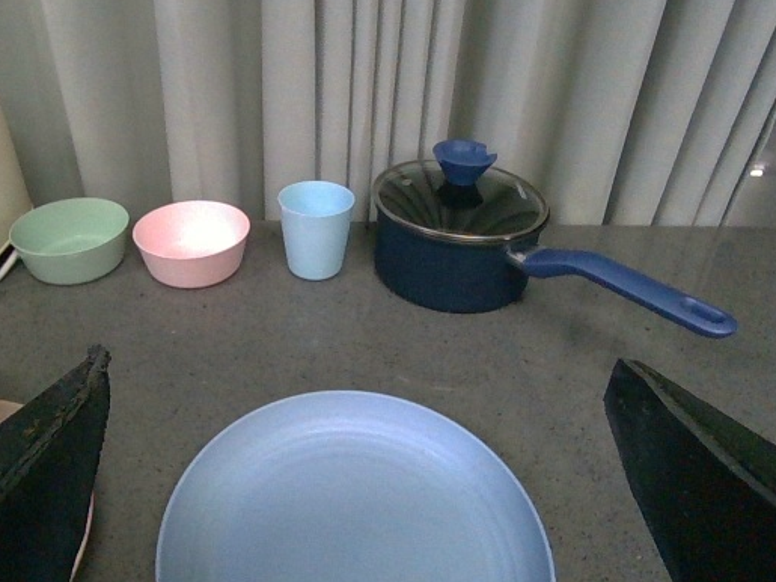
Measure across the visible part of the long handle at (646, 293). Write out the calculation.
Physical size ≈ 16.5 cm
Edges: (523, 250), (735, 324)
Size in the image = sqrt((735 - 523)^2 + (324 - 250)^2) = 225 px
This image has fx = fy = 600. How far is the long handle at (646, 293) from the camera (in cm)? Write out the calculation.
Depth = focal length * physical size / size in the image = 600 * 16.5 / 225 = 44.0 cm
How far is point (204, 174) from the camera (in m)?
0.677
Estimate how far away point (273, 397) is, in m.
0.471
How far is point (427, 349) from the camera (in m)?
0.522
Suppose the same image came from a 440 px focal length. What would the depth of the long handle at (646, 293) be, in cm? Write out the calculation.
Depth = focal length * physical size / size in the image = 440 * 16.5 / 225 = 32.3 cm
